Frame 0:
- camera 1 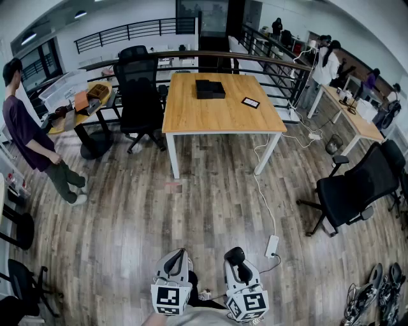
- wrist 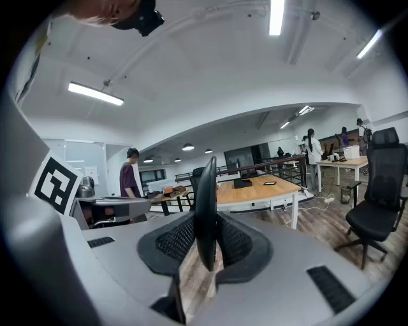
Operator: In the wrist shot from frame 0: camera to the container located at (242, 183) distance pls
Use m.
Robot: 1.36 meters
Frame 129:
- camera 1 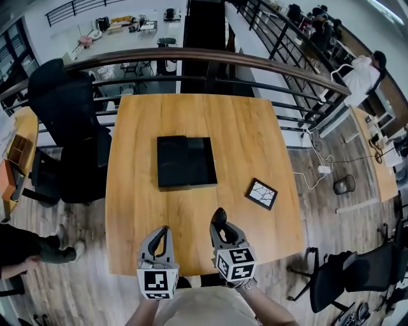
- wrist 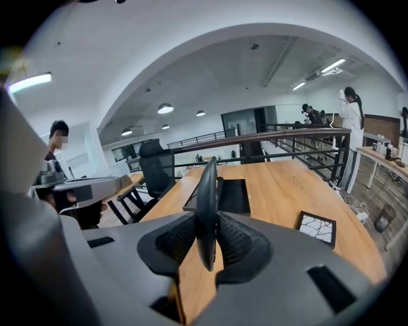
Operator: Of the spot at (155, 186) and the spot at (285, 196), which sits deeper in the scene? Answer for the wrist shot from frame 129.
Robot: the spot at (155, 186)
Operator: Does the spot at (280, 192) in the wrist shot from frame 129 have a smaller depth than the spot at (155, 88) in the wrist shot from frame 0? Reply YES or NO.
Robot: YES
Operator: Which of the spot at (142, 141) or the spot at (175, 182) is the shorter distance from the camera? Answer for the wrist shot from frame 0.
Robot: the spot at (175, 182)
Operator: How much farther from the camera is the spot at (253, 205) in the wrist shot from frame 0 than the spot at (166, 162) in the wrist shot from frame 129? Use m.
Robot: 0.99 meters
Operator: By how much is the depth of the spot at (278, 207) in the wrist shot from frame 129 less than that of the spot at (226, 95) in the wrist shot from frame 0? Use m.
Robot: 1.72 meters
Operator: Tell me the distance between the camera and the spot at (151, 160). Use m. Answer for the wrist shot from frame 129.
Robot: 1.06 meters
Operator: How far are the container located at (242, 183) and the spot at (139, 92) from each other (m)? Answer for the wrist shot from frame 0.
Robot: 3.59 meters
